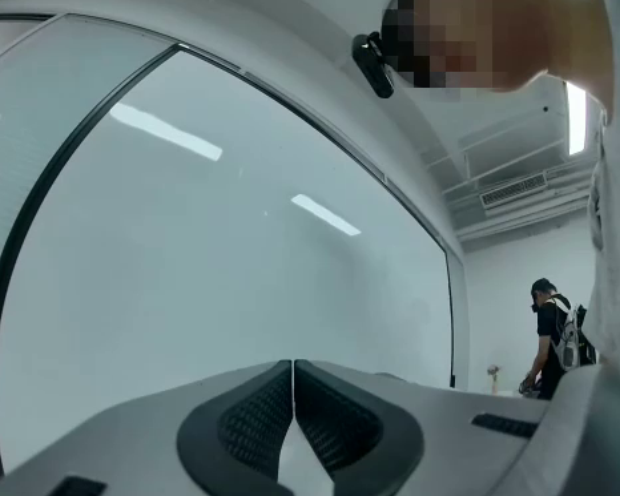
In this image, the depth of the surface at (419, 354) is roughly 48.2 cm.
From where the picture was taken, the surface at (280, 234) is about 28.4 cm away.
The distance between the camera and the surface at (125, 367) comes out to 12.3 cm.
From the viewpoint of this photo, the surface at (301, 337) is 26.0 cm away.
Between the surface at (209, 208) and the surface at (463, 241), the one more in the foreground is the surface at (209, 208).
